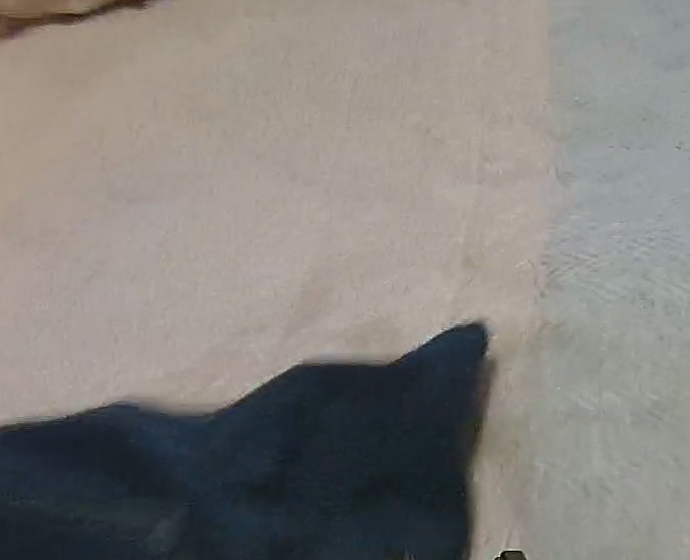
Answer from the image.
> Find the difference in distance from the camera, the point at (611, 5) versus the point at (497, 370).
around 17.8 cm
> If you stretched a string from the point at (182, 195) straight to the point at (642, 459), how long would it be?
around 29.3 cm
> I want to know how far the point at (679, 402) is from the camera.
around 23.8 cm
> The point at (642, 459) or the point at (95, 168): which one is farther away from the camera?
the point at (95, 168)
> Can you tell me whether the point at (558, 441) or the point at (182, 195) is closer to the camera?
the point at (558, 441)
